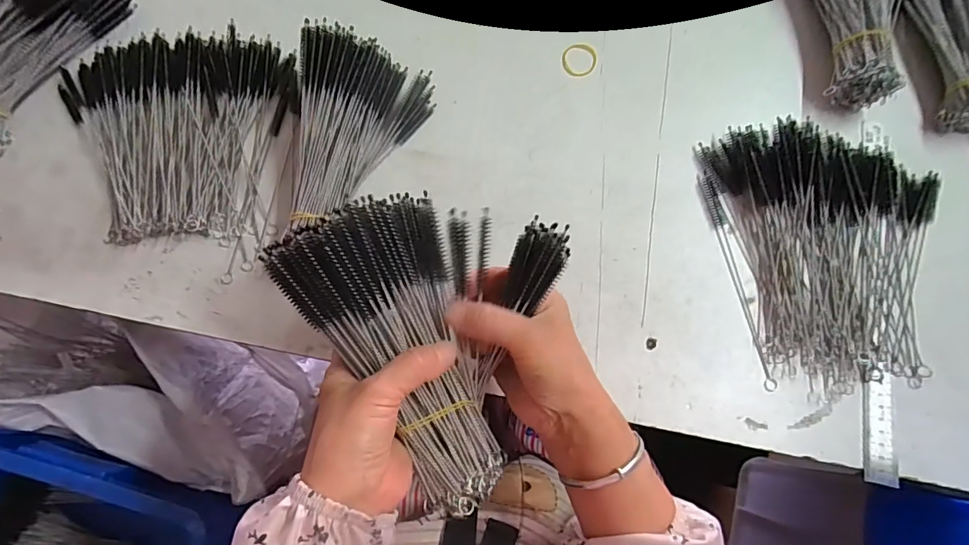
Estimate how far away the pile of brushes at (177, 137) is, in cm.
43.6
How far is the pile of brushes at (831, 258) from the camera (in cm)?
41.3
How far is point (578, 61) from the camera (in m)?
0.481
